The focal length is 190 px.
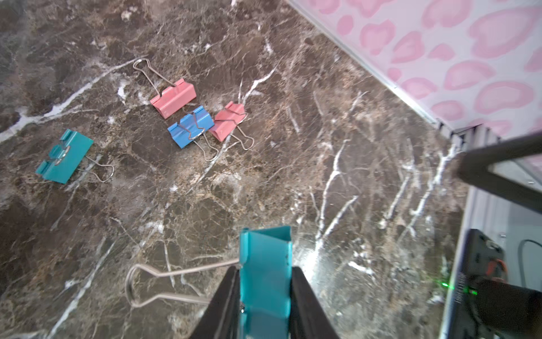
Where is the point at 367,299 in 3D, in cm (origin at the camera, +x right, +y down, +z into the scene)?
(14.0, 16.6, 25.7)

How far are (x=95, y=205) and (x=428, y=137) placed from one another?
1.703ft

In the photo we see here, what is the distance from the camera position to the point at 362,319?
0.250 metres

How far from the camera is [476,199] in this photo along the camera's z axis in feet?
1.142

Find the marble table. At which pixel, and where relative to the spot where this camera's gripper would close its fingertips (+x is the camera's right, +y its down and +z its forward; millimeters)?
[367, 131], offset (173, -109, 225)

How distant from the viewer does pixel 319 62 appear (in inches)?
12.87

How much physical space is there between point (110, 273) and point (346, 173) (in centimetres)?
31.6

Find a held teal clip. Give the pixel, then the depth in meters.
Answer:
(265, 255), 0.087 meters

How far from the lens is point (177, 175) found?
233mm

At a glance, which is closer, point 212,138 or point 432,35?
point 212,138

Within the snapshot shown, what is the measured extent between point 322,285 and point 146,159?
26.5 cm

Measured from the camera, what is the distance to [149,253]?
20.9cm

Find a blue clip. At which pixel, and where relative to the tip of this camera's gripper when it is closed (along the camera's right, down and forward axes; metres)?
[190, 126], offset (-0.088, -0.098, 0.132)

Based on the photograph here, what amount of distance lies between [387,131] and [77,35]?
1.540ft

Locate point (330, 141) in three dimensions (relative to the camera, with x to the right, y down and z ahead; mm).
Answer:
(103, -40, 298)

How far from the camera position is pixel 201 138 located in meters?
0.250

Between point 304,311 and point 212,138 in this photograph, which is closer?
point 304,311

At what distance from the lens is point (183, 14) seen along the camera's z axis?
0.283m

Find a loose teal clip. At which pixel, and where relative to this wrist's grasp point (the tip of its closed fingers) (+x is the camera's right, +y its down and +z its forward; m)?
(64, 156), offset (-0.204, -0.063, 0.098)

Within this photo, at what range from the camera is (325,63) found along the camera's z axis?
33.0cm

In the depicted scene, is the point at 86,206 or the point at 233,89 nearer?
the point at 86,206
